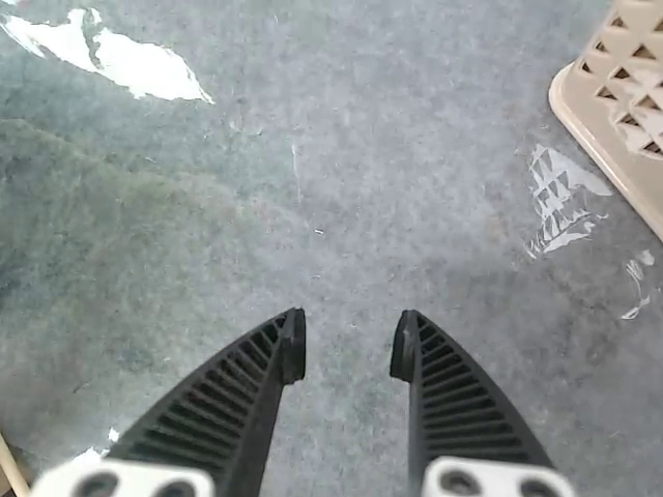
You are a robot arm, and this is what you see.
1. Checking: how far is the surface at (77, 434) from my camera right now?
23 centimeters
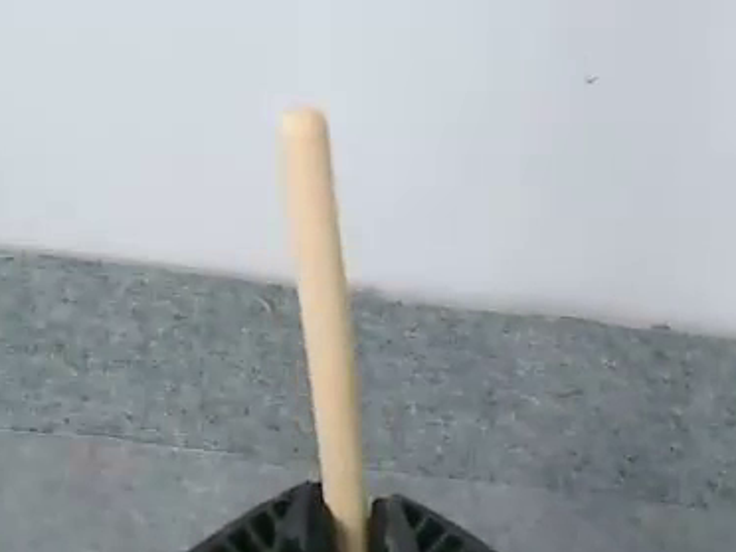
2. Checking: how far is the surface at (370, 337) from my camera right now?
41 centimeters
